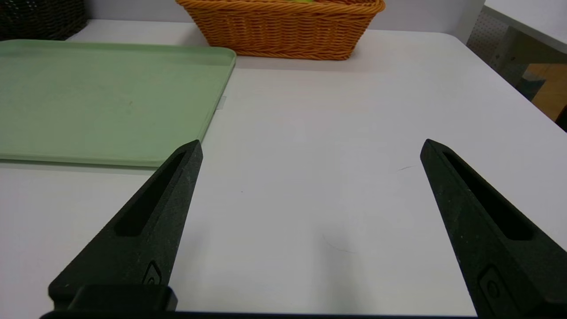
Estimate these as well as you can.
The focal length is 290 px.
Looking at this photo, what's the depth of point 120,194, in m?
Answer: about 0.237 m
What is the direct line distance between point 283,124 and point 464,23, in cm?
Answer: about 48.1 cm
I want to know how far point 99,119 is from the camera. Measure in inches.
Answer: about 12.3 in
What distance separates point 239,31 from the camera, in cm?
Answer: about 41.6 cm
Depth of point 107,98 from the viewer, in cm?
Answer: about 34.2 cm
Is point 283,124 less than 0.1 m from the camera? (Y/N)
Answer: N
